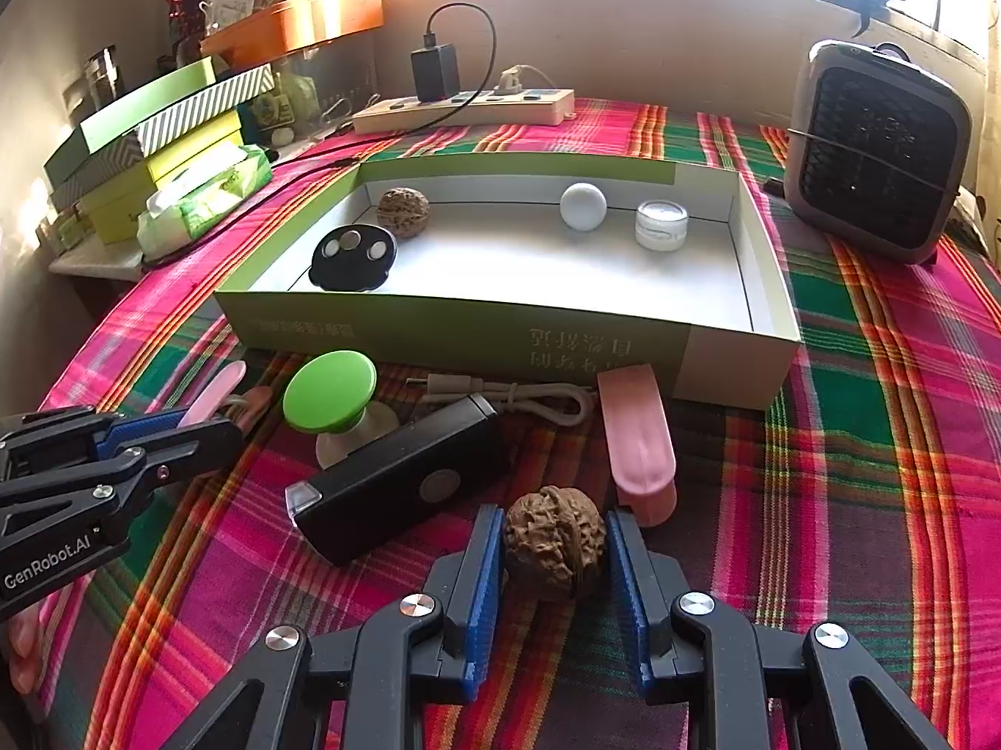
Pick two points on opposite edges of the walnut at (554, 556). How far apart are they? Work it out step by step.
True size ≈ 2.9 cm
Edge pixels: (554, 487), (554, 600)
Size in pixels = 600 - 487 = 113 px
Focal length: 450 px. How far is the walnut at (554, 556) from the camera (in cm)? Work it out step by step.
Distance = focal length × true size / size in pixels = 450 × 2.9 / 113 = 11.5 cm
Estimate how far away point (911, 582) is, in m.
0.106
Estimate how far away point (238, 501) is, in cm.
13.7
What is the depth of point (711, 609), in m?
0.076
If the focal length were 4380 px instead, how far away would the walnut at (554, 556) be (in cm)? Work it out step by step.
Distance = focal length × true size / size in pixels = 4380 × 2.9 / 113 = 112.4 cm
